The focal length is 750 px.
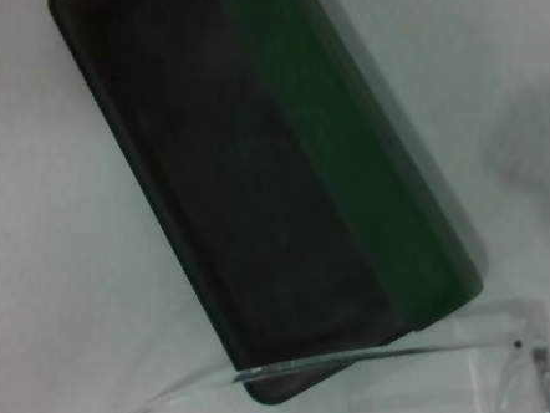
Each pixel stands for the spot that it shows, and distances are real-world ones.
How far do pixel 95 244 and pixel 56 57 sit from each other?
68mm

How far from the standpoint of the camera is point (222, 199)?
0.25 metres

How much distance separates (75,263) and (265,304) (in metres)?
0.07

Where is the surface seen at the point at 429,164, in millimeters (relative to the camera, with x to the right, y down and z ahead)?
(52, -14, 253)

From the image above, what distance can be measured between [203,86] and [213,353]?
0.09 meters

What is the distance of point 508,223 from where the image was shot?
24.7 centimetres

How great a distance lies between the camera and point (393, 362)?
23.8 centimetres

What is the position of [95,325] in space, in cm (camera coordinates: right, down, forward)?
(-5.8, 3.9, 24.8)

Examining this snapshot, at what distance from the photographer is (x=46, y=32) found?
0.27 metres

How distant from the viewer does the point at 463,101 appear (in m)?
0.26

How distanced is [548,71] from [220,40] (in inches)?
4.46

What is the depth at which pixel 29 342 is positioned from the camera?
0.25 m

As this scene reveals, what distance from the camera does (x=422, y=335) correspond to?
0.24 m

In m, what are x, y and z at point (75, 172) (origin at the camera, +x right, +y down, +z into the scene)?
(-0.067, -0.011, 0.261)

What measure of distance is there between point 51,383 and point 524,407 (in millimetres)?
150

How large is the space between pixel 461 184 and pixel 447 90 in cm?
3.4

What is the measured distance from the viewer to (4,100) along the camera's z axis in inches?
10.57

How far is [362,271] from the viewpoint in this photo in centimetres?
24.1
